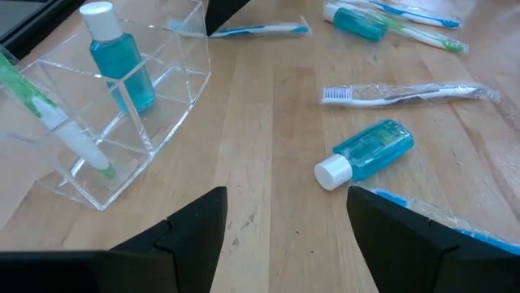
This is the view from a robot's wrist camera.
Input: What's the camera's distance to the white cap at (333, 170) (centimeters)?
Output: Its depth is about 19.7 cm.
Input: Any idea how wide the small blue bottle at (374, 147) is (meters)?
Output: Close to 0.034 m.
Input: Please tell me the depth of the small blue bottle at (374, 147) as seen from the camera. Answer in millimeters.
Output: Close to 212 mm.
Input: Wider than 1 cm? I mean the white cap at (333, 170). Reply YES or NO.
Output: YES.
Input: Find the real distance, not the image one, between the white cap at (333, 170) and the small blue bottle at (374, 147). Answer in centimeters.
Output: Close to 4.4 cm.
